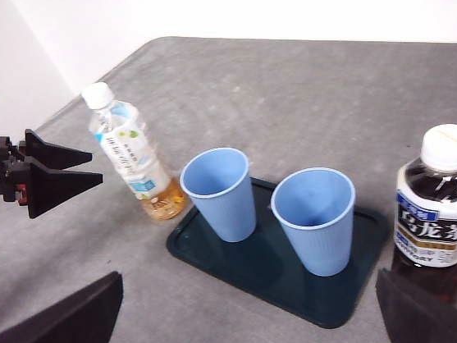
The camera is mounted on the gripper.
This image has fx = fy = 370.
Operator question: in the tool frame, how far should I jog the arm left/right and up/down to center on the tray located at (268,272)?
Right by 2.3 cm; down by 17.7 cm

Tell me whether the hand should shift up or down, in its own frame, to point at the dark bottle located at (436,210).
Down

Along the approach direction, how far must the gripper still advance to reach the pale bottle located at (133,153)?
33.2 cm

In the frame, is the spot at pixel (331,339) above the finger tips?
No

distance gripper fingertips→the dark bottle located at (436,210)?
18.7 cm

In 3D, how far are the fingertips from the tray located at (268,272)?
32.8 cm

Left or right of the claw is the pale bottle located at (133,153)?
Left

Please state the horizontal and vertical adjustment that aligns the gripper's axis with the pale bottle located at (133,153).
Left by 14.1 cm; down by 4.6 cm

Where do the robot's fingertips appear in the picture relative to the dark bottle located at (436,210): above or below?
Below

